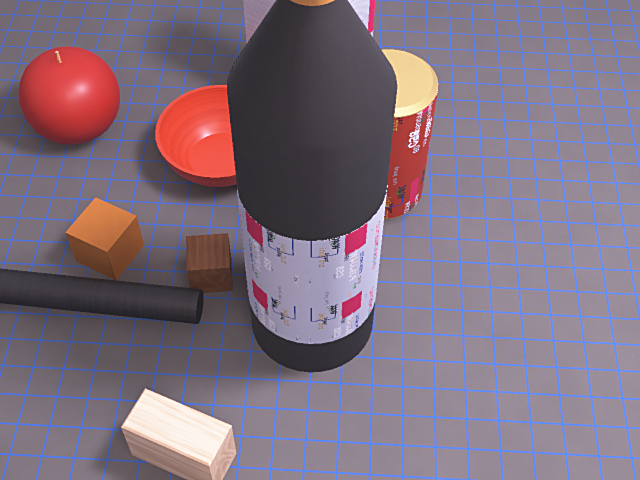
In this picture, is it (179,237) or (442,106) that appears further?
(442,106)

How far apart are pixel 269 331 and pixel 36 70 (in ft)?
0.938

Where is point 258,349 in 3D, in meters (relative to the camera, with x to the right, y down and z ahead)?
(-0.043, 0.077, 0.640)

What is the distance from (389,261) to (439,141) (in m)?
0.131

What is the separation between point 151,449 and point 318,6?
0.302 m

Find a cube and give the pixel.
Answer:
(105, 238)

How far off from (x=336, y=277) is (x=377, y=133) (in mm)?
114

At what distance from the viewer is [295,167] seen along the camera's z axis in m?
0.455

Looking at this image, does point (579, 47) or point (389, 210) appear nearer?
point (389, 210)

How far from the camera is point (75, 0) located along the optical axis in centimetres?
86.1

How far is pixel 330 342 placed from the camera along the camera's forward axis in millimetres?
600

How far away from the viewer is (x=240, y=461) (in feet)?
1.940

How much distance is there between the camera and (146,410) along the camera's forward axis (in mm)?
563

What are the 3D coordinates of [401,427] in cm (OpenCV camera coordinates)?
(5.4, 12.5, 60.6)

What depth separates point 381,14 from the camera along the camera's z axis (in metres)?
0.852

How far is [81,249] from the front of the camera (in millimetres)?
663

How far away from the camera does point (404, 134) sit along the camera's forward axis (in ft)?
2.060

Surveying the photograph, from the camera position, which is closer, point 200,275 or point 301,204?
point 301,204
